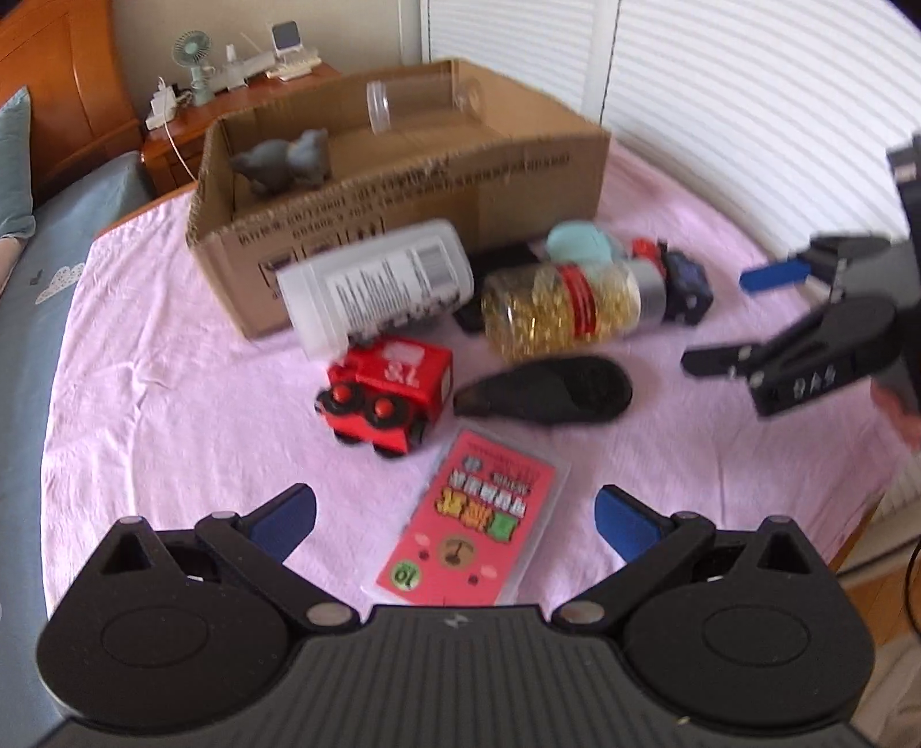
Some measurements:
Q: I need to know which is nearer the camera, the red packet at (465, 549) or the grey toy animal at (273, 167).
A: red packet
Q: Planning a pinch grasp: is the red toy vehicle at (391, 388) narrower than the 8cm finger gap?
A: Yep
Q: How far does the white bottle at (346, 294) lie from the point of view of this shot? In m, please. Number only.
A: 0.171
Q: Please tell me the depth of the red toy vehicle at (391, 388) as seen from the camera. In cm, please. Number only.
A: 17.9
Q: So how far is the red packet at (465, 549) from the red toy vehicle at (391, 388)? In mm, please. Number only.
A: 72
